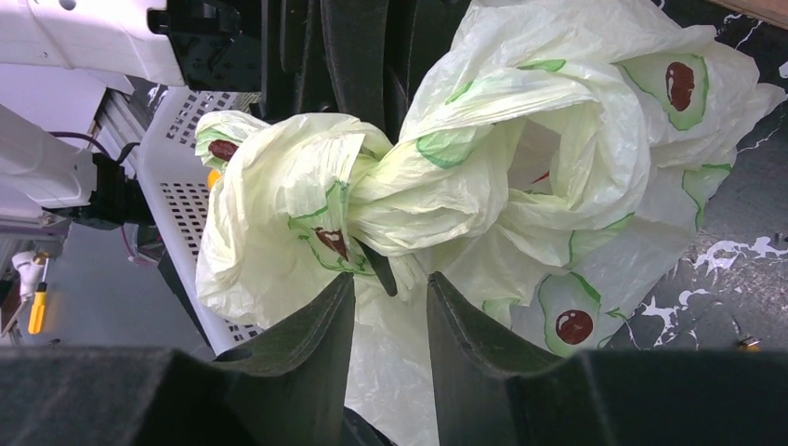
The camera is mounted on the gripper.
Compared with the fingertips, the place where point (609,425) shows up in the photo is lower.
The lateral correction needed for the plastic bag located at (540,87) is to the right.
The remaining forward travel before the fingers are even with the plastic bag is 0.019m.
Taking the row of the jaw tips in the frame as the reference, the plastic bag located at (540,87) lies above it.
